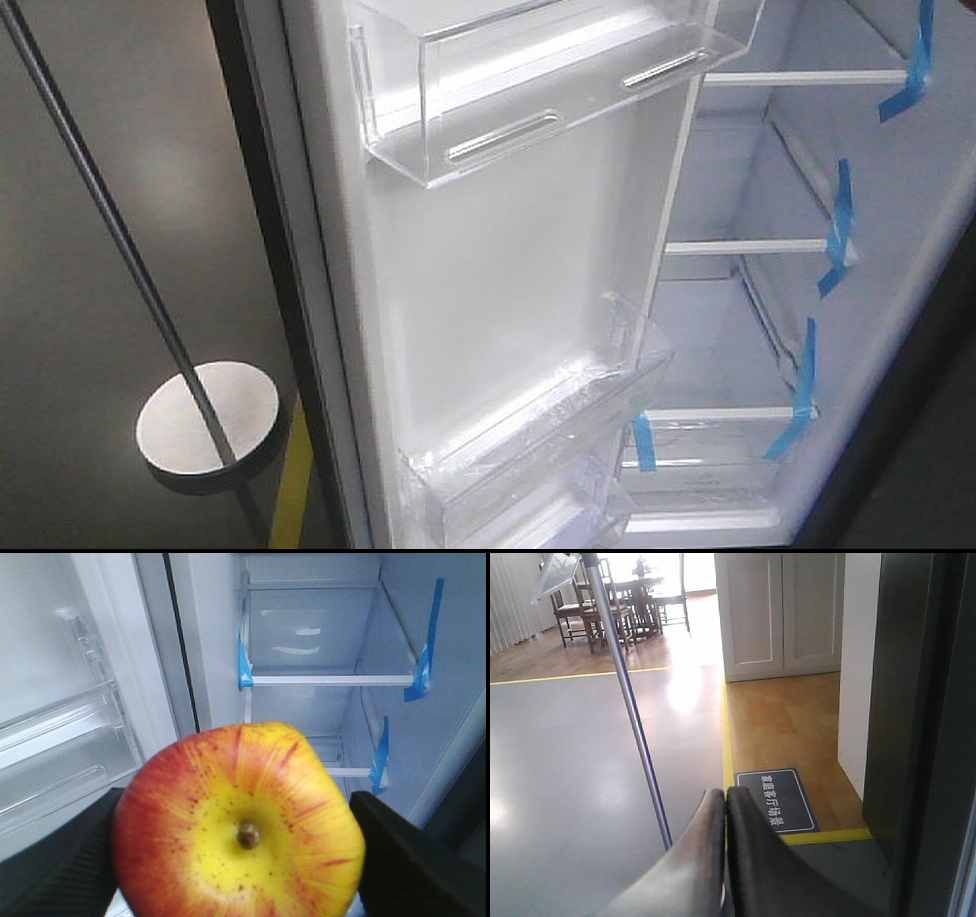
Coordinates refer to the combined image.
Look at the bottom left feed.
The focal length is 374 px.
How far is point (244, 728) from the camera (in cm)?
10.3
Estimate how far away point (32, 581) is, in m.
0.24
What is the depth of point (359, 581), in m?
0.82
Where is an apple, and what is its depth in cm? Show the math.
Position in the image: (239, 818)
Edge pixels: (114, 819), (354, 819)
Size in the image = 354 - 114 = 240 px
True size ~ 6.1 cm
Depth = focal length * true size / size in the image = 374 * 6.1 / 240 = 9.5 cm
